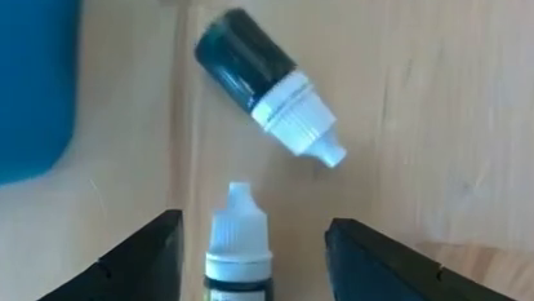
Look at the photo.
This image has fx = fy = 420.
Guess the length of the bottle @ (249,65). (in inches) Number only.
2.1
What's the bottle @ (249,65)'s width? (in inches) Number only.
0.7
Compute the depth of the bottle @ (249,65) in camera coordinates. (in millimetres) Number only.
115
